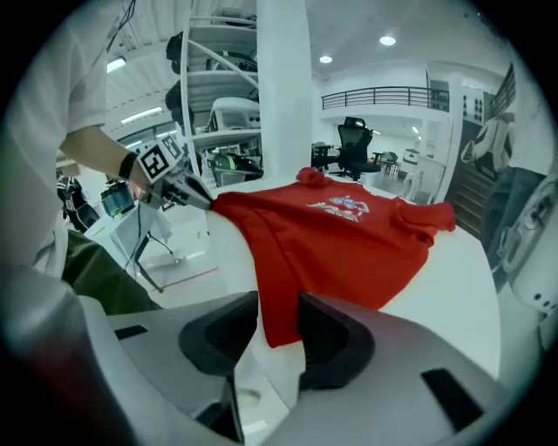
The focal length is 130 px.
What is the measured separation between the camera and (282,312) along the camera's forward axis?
0.366 ft

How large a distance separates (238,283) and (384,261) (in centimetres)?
19.2

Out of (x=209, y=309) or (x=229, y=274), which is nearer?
(x=209, y=309)

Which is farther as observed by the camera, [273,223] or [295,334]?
[273,223]

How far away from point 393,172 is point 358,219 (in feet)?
18.32

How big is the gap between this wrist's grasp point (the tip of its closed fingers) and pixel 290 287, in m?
0.03

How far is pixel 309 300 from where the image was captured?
8.4cm

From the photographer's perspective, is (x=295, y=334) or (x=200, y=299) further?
(x=200, y=299)

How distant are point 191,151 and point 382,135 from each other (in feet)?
21.20

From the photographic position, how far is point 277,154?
684 millimetres

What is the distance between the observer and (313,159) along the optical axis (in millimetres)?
2101

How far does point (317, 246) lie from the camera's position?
17.9 cm

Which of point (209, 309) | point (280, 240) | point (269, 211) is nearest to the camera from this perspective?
point (209, 309)

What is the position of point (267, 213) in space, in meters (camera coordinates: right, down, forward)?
(-0.022, -0.027, 0.249)

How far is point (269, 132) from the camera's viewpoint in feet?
2.21

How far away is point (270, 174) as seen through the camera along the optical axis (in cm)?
82.0

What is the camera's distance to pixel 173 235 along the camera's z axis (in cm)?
152.0

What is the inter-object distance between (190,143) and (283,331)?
3.072ft

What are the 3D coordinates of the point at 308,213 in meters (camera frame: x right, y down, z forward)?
(0.052, -0.025, 0.229)

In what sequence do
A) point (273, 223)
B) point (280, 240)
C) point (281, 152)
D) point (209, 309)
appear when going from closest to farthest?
1. point (209, 309)
2. point (280, 240)
3. point (273, 223)
4. point (281, 152)

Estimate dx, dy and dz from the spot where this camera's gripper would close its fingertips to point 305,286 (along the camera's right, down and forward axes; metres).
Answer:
(0.035, 0.008, 0.024)

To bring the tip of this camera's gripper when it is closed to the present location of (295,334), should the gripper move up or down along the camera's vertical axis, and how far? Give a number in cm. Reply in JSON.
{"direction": "down", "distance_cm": 4.0}

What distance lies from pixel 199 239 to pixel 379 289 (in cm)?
171.9

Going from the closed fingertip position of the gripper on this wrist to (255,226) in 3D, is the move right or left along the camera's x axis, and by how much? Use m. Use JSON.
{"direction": "left", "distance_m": 0.031}

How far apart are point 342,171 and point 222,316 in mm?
2985

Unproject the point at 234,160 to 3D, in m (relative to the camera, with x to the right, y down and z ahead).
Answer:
(-0.333, -0.503, 0.892)

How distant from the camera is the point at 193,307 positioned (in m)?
0.06
